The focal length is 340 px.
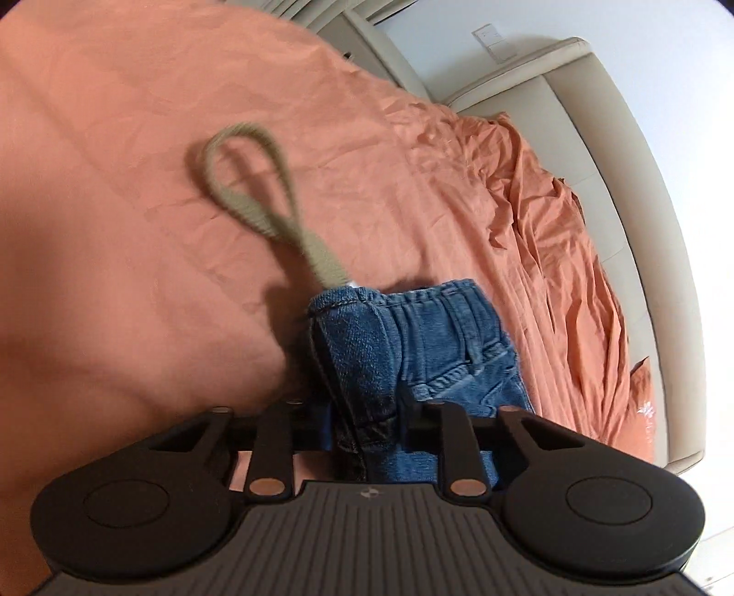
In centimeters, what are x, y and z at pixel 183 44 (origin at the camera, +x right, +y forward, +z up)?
(-9.1, 11.3, 13.0)

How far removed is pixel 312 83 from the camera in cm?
19.8

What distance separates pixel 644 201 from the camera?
32.91 inches

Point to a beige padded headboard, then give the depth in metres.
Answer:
(610, 183), 0.874 metres

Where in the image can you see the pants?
[413,348]

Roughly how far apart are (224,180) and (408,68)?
1.206 metres

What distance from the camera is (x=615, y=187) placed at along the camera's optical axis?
870 mm

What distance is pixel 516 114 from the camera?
893 mm

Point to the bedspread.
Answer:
(137,229)

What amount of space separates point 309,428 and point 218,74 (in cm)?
16.6

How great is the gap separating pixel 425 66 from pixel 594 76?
634 millimetres

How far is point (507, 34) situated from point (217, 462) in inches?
56.12

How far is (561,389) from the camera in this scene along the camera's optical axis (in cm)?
59.9

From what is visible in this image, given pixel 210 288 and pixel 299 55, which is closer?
pixel 210 288

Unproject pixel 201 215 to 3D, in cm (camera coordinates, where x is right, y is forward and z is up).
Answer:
(-5.9, 11.0, 3.3)

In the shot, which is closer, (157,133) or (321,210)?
(157,133)

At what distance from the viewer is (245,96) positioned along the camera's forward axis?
0.143m

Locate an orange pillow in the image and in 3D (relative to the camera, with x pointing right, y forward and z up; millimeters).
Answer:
(642,407), at (1027, 918, -374)

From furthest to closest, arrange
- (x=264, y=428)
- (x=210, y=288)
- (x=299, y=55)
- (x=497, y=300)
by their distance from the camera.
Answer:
(x=497, y=300) > (x=299, y=55) > (x=210, y=288) > (x=264, y=428)

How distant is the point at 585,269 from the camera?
29.34 inches

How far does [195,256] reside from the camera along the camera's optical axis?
104mm
